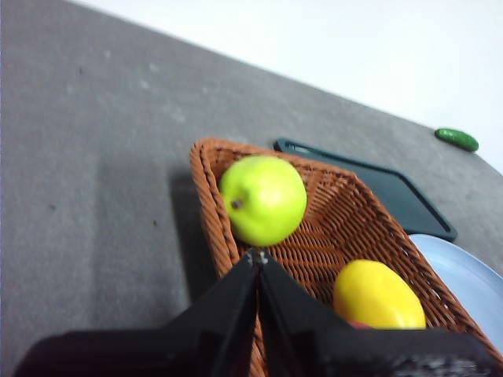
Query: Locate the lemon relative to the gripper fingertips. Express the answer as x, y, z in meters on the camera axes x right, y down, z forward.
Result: (0.081, 0.045, 0.107)
